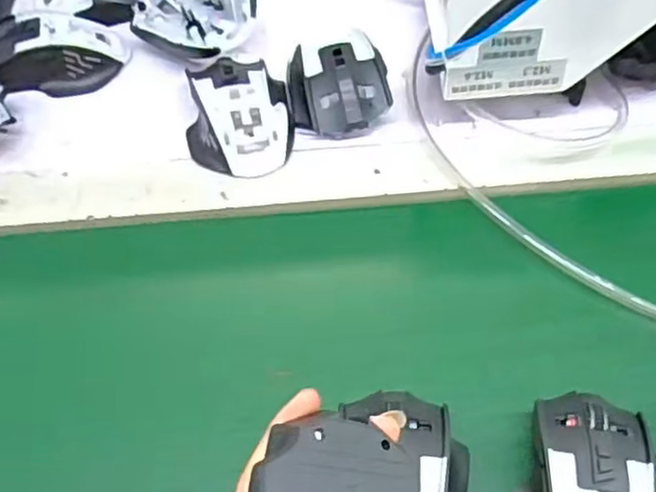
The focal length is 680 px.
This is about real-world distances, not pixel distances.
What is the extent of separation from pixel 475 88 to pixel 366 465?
31.1 cm

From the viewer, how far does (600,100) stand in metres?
0.53

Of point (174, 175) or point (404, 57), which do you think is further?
point (404, 57)

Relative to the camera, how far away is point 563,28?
0.45 m

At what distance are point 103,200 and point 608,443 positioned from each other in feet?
1.14

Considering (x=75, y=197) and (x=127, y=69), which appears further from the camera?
(x=127, y=69)

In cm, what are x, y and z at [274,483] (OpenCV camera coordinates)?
(-1.9, 8.4, 23.5)

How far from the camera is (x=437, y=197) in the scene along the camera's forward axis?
0.47 meters

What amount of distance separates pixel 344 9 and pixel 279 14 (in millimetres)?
55

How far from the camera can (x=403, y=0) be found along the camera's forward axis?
0.59 metres

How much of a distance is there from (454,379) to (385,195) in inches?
5.57

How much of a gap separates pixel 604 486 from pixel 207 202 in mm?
301

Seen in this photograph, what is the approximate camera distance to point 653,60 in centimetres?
52.6

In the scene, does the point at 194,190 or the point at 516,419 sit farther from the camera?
the point at 194,190

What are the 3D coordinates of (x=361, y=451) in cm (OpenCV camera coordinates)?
(1.3, 8.1, 26.1)

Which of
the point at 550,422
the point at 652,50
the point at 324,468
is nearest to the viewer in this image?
the point at 324,468

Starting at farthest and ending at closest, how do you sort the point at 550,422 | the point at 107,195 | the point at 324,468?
the point at 107,195 → the point at 550,422 → the point at 324,468

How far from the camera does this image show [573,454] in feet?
1.05

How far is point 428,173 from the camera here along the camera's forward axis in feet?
1.57

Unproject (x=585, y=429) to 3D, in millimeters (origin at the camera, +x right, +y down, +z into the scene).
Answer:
(131, 94, 334)

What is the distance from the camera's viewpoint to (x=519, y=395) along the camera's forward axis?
385mm

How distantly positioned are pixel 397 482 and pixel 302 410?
4.7 centimetres

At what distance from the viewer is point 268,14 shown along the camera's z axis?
60.7 cm
